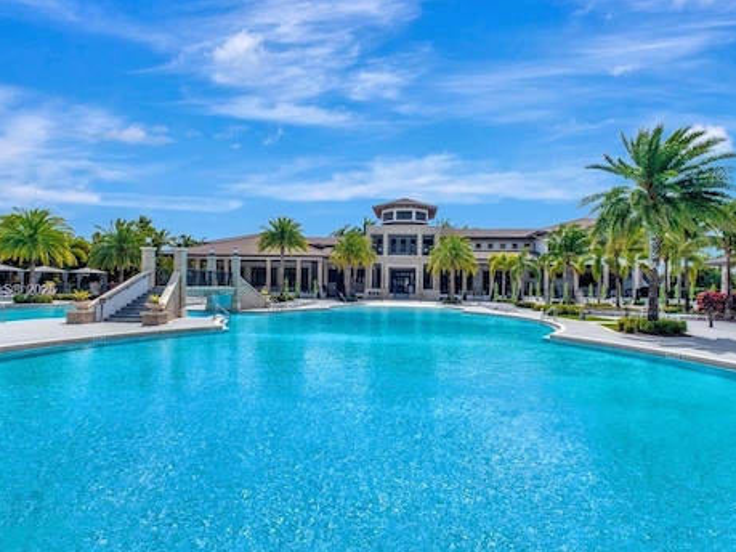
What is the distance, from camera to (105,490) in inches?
296

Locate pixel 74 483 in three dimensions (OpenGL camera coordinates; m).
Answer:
(-3.83, -2.72, -7.73)

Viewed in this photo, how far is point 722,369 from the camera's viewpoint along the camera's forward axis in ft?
56.4

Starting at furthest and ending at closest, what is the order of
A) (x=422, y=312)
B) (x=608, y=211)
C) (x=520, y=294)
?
(x=520, y=294)
(x=422, y=312)
(x=608, y=211)

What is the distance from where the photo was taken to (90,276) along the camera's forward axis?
202 feet

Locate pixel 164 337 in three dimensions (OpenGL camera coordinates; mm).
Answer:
(-8301, -2526, -24243)

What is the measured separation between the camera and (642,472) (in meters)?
8.51

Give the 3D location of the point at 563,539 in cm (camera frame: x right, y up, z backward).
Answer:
(209, -282, -629)

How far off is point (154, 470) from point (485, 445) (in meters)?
5.12

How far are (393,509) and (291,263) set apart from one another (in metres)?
57.9

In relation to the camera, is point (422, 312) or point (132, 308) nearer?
point (132, 308)

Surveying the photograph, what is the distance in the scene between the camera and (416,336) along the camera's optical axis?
92.2ft

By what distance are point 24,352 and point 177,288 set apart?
12.4 metres

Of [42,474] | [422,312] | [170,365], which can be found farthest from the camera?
[422,312]

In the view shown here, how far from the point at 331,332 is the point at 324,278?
36183 mm

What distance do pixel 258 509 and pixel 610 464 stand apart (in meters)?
5.24

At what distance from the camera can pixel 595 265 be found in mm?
44558

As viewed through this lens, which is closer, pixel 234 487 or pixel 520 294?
pixel 234 487

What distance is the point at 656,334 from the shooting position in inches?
977

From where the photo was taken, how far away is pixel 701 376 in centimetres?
1672

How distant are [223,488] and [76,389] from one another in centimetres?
797

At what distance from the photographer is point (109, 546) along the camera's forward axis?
19.6 ft
